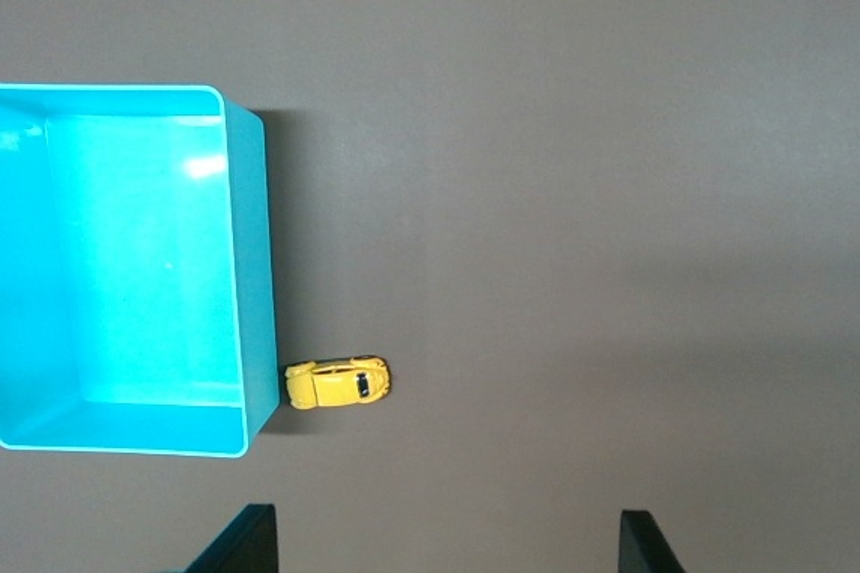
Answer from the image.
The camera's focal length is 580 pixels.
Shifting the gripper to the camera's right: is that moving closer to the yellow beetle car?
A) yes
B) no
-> B
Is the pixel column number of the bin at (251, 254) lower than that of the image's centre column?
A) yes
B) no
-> A
